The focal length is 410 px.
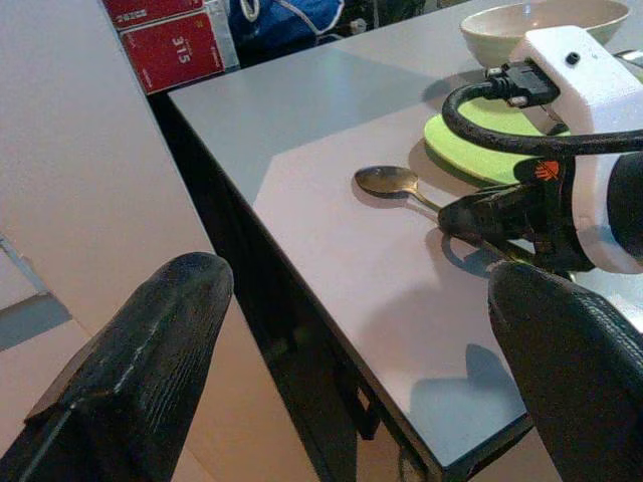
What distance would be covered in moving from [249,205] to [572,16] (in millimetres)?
421

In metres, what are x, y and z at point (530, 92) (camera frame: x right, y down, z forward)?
(0.084, -0.059, 0.166)

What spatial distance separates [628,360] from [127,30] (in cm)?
78.4

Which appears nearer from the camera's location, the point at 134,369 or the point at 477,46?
the point at 134,369

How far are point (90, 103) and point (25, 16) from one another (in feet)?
0.129

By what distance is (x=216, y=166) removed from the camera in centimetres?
44.5

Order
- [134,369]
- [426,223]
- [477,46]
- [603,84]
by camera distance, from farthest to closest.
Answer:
[477,46]
[426,223]
[603,84]
[134,369]

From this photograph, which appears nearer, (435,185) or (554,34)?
(554,34)

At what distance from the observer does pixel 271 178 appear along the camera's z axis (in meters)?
0.392

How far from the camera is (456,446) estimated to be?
175 millimetres

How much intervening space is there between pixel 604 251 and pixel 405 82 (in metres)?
0.409

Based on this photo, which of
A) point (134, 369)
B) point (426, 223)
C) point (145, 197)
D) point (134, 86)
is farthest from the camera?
point (426, 223)

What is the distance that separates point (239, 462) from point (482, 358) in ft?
1.093

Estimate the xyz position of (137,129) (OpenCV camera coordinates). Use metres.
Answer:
(-0.096, -0.057, 0.211)

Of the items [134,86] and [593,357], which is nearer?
[593,357]

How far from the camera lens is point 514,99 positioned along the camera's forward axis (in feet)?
0.551

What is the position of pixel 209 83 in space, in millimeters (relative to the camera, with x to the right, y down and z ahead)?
(-191, -261, 688)

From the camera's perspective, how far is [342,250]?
290 millimetres

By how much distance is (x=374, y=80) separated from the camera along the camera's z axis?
21.75 inches

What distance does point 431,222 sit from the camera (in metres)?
0.296

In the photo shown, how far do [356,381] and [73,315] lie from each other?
0.179 meters

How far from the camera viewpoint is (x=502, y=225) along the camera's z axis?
224 millimetres

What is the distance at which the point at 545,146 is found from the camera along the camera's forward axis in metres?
0.127
